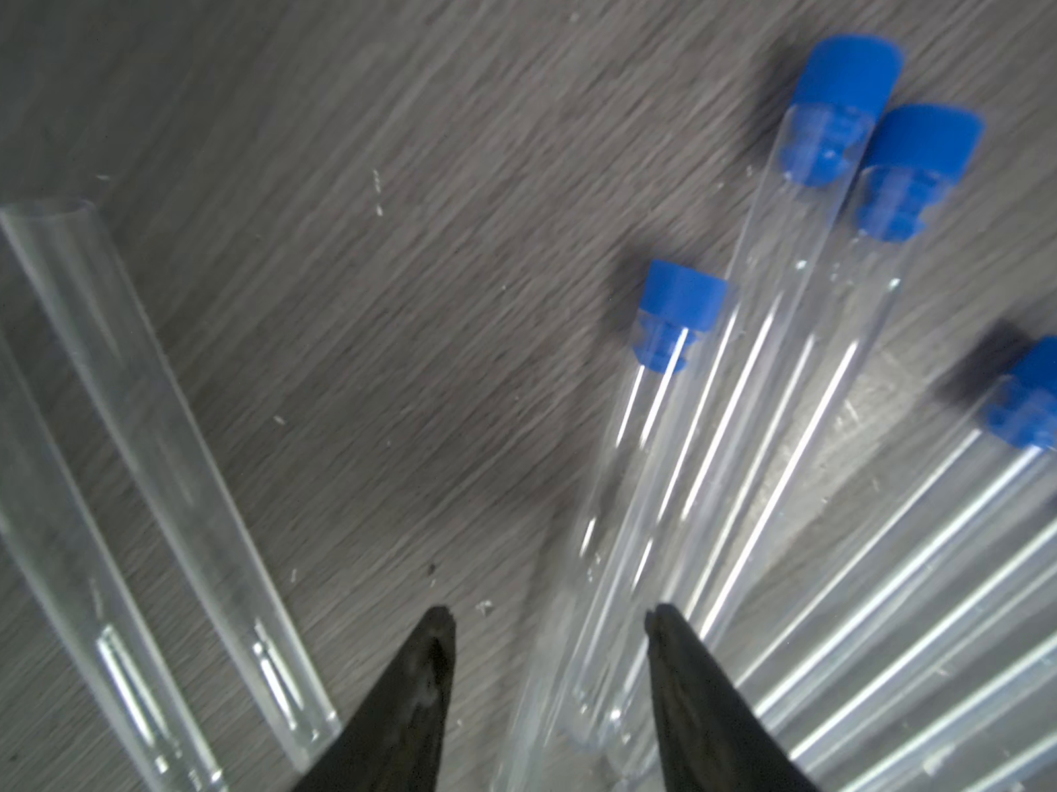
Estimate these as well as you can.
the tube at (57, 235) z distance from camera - 10 cm
